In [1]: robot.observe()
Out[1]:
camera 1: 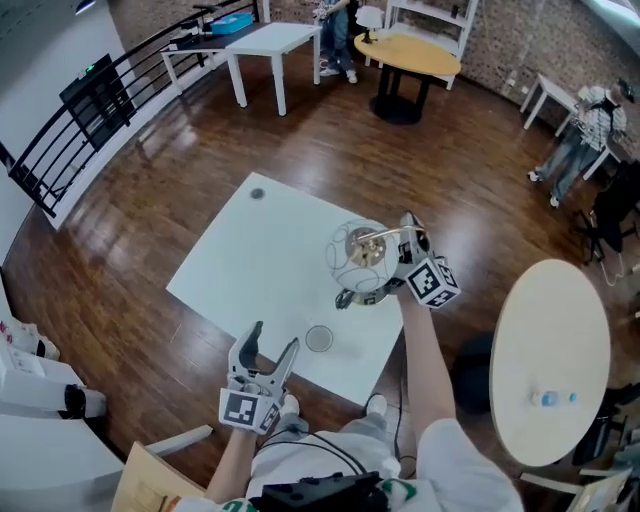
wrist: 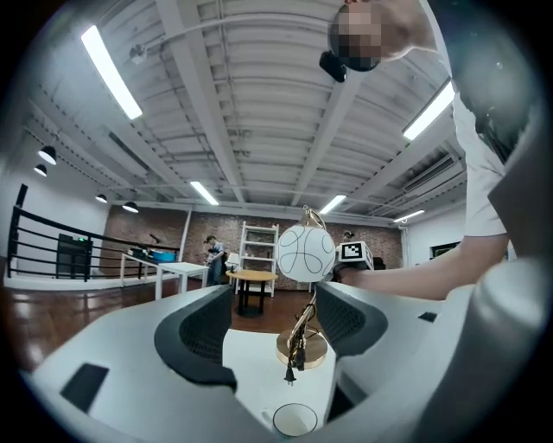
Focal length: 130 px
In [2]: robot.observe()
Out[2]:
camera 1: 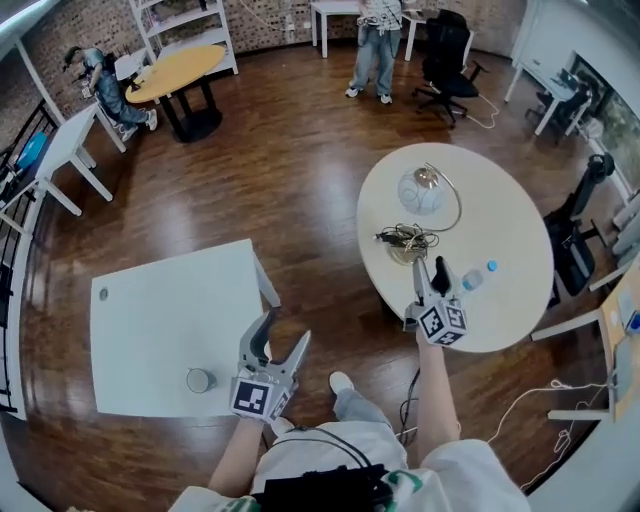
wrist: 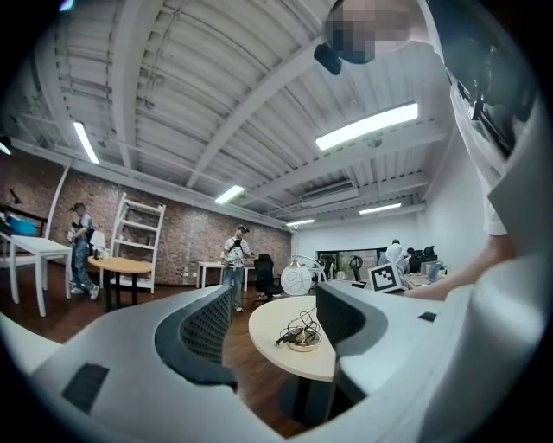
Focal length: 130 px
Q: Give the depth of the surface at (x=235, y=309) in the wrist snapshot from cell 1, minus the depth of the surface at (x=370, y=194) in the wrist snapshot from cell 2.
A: -92 cm.
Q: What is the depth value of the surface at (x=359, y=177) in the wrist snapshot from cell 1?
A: 282 cm.
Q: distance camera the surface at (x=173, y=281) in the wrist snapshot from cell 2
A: 290 cm.
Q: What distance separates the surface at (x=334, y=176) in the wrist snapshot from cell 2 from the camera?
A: 301 cm.
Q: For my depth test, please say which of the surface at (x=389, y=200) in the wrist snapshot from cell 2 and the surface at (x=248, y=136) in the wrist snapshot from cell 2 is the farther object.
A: The surface at (x=389, y=200) in the wrist snapshot from cell 2.
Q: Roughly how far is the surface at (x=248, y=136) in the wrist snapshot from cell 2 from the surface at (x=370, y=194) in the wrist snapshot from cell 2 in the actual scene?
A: 347 cm.
